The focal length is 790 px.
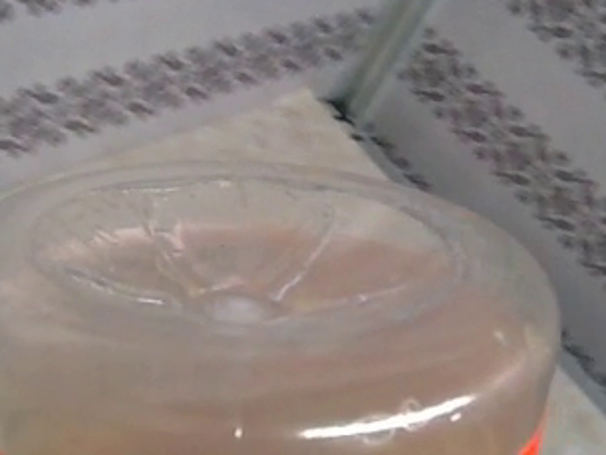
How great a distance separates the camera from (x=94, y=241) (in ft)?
0.276

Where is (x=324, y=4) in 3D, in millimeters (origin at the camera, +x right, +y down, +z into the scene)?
(18, -200, 717)

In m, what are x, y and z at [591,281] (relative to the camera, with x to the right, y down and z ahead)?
(0.269, 0.051, 0.762)

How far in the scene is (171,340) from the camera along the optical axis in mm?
65

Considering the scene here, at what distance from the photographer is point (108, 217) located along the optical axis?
0.089 meters

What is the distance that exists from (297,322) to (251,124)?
0.697 meters

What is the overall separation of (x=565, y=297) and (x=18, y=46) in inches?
21.92

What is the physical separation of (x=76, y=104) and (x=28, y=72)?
6.5cm

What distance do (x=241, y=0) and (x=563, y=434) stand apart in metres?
0.447

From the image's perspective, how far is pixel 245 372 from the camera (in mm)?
62

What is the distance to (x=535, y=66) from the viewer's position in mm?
734

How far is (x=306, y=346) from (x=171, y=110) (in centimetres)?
63.4

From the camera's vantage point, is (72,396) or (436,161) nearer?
(72,396)

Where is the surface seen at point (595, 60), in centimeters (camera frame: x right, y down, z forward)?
(24.6, -14.1, 69.5)

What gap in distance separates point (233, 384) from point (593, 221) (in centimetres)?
73.3

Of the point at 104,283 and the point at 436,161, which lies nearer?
the point at 104,283

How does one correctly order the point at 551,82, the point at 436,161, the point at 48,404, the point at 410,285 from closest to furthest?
the point at 48,404
the point at 410,285
the point at 551,82
the point at 436,161

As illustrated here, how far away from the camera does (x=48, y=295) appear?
7.1cm

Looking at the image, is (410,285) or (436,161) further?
(436,161)

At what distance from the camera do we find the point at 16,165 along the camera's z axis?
0.589 metres

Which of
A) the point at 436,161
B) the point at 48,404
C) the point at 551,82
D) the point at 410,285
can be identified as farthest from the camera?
the point at 436,161

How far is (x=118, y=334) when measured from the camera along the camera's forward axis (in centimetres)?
6.5

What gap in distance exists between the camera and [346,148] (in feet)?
2.605
